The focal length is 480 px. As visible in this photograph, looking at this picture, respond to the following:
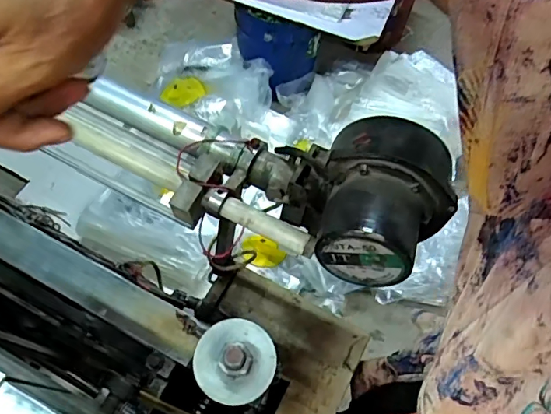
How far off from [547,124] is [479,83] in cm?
5.3

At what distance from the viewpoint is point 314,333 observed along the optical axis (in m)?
0.528

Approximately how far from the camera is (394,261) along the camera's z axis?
0.361 m

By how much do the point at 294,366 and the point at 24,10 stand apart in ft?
1.378

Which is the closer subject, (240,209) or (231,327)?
(231,327)

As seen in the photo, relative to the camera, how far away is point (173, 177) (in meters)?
0.448

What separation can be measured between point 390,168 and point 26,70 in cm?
25.9

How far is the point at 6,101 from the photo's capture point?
0.672ft

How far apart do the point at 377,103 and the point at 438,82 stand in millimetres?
241

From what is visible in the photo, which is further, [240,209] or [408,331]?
[408,331]

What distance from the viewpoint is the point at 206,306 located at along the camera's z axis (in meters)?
0.528

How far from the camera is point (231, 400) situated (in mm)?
277

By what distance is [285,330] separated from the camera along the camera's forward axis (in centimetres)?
52.6

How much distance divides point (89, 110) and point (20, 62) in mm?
319

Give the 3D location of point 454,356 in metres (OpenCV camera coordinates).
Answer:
(0.108, 0.091, 0.290)

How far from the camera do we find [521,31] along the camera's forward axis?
246mm

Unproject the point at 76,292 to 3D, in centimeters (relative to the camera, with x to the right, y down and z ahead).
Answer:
(-13.9, 5.9, 33.4)

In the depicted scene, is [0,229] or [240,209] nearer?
[0,229]

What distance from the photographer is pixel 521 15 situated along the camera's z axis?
0.245m

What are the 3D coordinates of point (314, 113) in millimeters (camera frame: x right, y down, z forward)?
(136, -332, 1699)

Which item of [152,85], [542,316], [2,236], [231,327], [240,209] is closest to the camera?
[542,316]

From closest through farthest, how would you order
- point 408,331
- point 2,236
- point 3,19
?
point 3,19
point 2,236
point 408,331

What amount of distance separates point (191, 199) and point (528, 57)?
276mm
